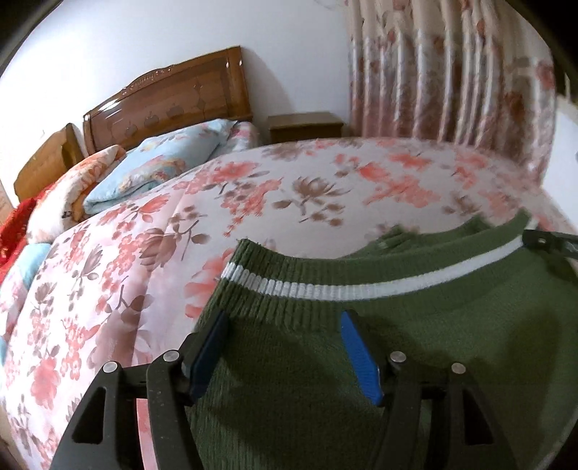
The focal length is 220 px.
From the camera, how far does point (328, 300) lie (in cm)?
12.8

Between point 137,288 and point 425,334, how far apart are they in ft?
0.77

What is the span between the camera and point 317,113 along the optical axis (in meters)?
1.36

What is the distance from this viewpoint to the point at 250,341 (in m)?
0.11

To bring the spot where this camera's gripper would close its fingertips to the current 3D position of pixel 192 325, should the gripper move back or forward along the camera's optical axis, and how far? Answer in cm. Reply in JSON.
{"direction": "forward", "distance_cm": 2.3}

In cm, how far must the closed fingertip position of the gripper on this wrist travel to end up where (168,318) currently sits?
10.0

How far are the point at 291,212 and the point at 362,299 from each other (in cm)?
13.2

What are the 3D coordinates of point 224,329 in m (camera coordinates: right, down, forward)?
(-0.030, 0.040, 0.106)

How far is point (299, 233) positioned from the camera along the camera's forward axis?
0.21 meters

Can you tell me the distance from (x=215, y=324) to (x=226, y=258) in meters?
0.10

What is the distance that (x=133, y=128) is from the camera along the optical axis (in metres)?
1.21

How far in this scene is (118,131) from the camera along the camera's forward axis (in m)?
1.20

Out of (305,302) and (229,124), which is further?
(229,124)

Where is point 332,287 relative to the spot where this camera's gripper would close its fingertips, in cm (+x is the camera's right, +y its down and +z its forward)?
(3.0, -1.3, 0.4)

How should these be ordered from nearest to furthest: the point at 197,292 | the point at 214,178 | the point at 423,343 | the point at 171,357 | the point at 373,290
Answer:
1. the point at 171,357
2. the point at 423,343
3. the point at 373,290
4. the point at 197,292
5. the point at 214,178

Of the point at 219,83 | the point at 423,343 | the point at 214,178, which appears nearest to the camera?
the point at 423,343

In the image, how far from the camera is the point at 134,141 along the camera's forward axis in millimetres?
1277

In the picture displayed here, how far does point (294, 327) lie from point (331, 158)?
0.901ft

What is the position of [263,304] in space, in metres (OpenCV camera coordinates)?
(-0.012, 0.030, 0.128)

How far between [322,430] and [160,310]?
0.15 metres

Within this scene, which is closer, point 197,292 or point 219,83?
point 197,292

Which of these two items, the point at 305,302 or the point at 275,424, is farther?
the point at 305,302

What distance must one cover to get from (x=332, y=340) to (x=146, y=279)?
0.18 meters

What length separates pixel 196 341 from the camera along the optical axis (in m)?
0.08

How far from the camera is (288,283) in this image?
5.37 inches

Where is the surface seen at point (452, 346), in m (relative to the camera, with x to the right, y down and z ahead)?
(0.098, 0.055, 0.093)

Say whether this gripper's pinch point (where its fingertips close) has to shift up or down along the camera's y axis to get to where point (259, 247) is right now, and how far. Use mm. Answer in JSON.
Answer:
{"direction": "up", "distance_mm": 38}
